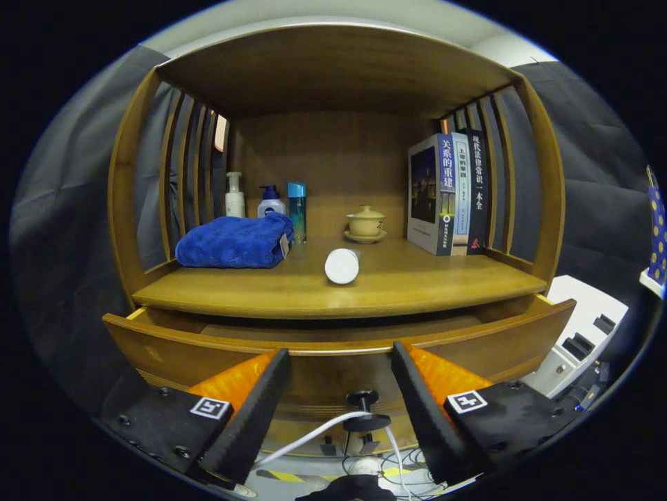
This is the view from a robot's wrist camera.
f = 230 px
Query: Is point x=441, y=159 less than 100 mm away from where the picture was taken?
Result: No.
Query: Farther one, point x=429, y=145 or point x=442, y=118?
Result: point x=442, y=118
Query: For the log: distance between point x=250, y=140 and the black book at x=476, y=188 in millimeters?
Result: 548
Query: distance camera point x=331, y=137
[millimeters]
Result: 518
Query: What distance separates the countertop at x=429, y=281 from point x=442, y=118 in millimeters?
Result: 543
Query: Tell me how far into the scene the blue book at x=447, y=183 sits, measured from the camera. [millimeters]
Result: 352
